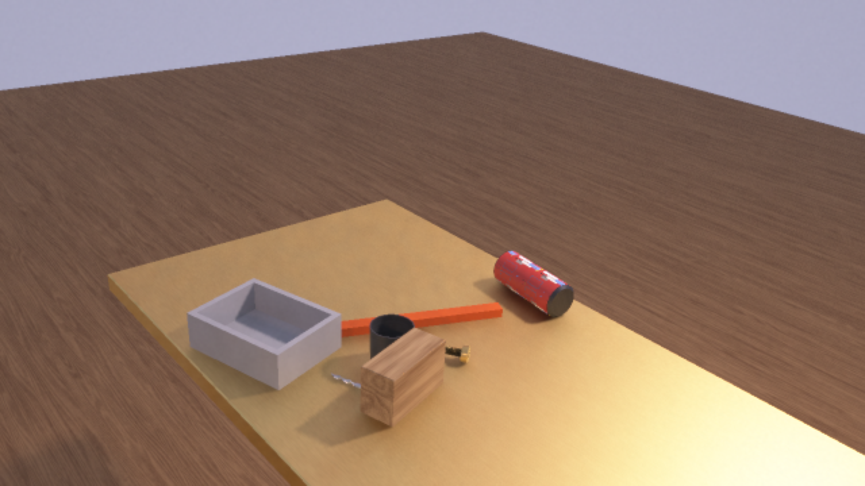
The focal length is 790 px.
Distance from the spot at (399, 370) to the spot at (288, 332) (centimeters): 23
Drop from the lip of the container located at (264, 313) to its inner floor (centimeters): 4
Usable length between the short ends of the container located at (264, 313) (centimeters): 14
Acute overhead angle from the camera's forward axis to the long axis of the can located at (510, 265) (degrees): 36
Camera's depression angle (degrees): 26
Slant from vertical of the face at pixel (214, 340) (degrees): 0
